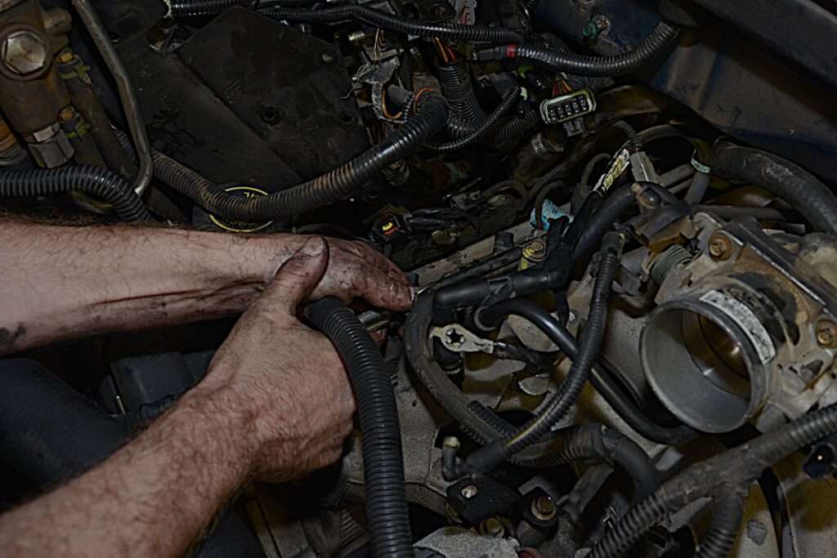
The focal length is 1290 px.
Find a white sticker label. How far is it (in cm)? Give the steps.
Position in the image: (744, 322)
Endpoints: (712, 290), (775, 355)
Size in pixels = √((775 − 712)² + (355 − 290)²) = 91 px
True size ≈ 5.5 cm
Depth = focal length × true size ÷ size in pixels = 1290 × 5.5 ÷ 91 = 78.0 cm
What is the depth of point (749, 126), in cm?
94.9
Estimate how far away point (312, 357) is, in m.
0.947
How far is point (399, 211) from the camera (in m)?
1.161
